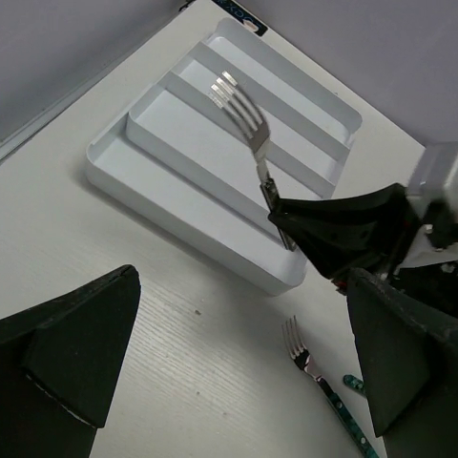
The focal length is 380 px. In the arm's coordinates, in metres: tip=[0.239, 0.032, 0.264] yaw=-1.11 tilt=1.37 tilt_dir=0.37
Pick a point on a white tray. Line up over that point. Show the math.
White tray: pixel (172, 157)
Going straight down, the gripper lands at: (135, 358)
Offset right in the picture ≈ 0.005 m
Offset up in the picture ≈ 0.224 m
Picture right, in the arm's axes = (cos(yaw), sin(yaw)) = (cos(-1.11), sin(-1.11)) = (0.445, -0.896)
Picture up, in the arm's axes = (-sin(yaw), cos(yaw)) = (0.896, 0.445)
Move = offset right * picture right + offset up * picture up = 0.005 * (0.445, -0.896) + 0.224 * (0.896, 0.445) = (0.203, 0.095) m
Goal = tip + move = (0.239, 0.032) + (0.203, 0.095) = (0.442, 0.127) m
Distance to move = sqrt(0.203^2 + 0.095^2) = 0.224 m
Lined up before the move (within 0.02 m)? 0.224 >= 0.02, so no
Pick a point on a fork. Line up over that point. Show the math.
Fork: pixel (301, 357)
Going straight down, the gripper lands at: (135, 358)
Offset right in the picture ≈ 0.182 m
Offset up in the picture ≈ 0.013 m
Picture right, in the arm's axes = (cos(yaw), sin(yaw)) = (cos(-1.11), sin(-1.11)) = (0.445, -0.896)
Picture up, in the arm's axes = (-sin(yaw), cos(yaw)) = (0.896, 0.445)
Move = offset right * picture right + offset up * picture up = 0.182 * (0.445, -0.896) + 0.013 * (0.896, 0.445) = (0.093, -0.157) m
Goal = tip + move = (0.239, 0.032) + (0.093, -0.157) = (0.332, -0.125) m
Distance to move = sqrt(0.093^2 + (-0.157)^2) = 0.182 m
Lined up before the move (within 0.02 m)? 0.182 >= 0.02, so no
